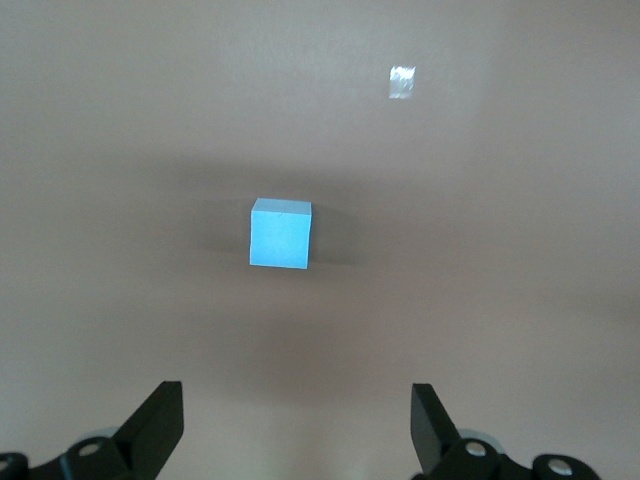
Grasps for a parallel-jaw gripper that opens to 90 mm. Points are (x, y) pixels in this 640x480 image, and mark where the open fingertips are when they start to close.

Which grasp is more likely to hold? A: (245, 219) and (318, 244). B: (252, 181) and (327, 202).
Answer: A

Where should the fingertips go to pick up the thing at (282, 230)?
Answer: [[245, 228], [318, 234]]

